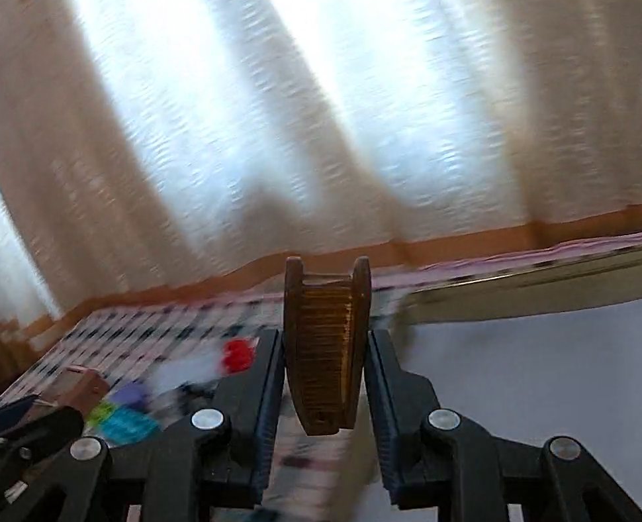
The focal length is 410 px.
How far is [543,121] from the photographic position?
1.024ft

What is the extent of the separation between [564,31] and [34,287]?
103.1cm

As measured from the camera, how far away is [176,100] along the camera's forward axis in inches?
17.56

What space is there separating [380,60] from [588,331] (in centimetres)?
28.0

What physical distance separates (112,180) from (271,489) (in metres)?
0.453

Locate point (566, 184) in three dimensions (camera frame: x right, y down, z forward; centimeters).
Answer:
(23.3, -6.9, 33.1)

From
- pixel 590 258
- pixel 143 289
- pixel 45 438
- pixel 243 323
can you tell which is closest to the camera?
pixel 45 438

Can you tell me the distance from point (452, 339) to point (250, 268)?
1.044 feet

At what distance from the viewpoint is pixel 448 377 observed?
0.877ft

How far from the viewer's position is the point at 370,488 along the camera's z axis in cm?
21.1

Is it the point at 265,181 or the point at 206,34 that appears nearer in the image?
the point at 206,34

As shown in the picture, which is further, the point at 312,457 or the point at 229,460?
the point at 312,457

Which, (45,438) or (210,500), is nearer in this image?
(210,500)

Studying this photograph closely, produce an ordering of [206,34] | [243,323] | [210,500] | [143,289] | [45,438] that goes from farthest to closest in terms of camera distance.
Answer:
1. [143,289]
2. [243,323]
3. [206,34]
4. [45,438]
5. [210,500]

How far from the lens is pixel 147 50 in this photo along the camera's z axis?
41.2 centimetres

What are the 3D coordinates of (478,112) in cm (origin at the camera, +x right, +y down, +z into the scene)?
(13.8, -12.8, 32.1)

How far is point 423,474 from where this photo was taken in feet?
0.227

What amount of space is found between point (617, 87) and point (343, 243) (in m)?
0.331

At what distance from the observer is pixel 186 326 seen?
1.690ft

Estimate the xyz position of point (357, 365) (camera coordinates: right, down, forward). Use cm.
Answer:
(1.0, 2.8, 10.5)

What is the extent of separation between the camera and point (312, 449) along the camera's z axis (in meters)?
0.266

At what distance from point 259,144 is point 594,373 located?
0.394 meters

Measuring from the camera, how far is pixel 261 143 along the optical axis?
0.436 meters
